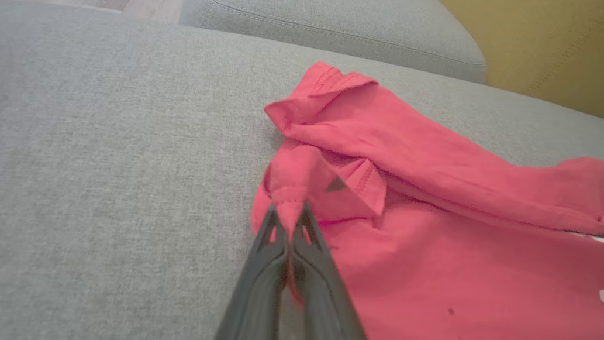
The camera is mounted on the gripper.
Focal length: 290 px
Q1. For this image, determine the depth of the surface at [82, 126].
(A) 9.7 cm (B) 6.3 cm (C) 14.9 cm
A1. C

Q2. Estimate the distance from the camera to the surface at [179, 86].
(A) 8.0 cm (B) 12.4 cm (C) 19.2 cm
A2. C

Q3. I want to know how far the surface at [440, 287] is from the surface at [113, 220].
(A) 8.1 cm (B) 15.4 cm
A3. B

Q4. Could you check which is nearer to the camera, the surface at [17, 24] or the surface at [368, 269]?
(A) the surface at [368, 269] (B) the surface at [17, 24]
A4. A

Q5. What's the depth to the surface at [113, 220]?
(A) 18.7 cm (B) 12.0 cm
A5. B

